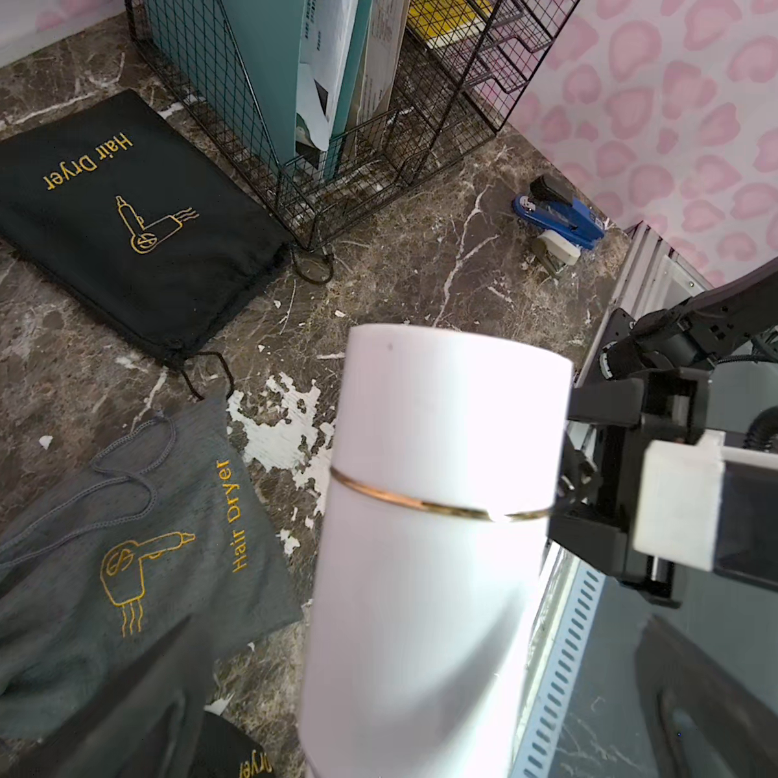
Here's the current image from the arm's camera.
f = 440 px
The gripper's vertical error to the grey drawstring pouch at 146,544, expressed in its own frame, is 14.3 cm down.
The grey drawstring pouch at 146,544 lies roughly 29.1 cm from the fingertips.
